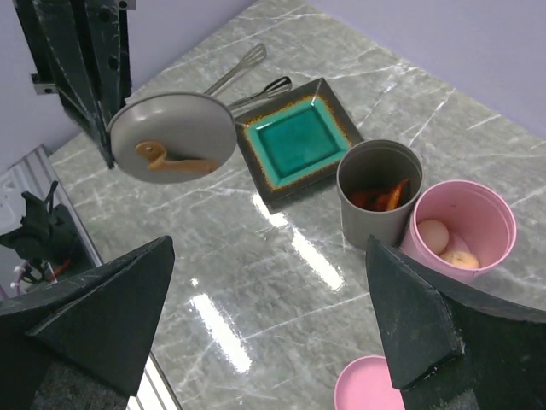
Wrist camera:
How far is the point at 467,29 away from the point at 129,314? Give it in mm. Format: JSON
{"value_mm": 637}
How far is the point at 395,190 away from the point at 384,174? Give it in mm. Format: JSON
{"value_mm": 29}
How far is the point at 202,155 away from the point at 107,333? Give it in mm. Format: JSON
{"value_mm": 213}
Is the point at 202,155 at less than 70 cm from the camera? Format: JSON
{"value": true}
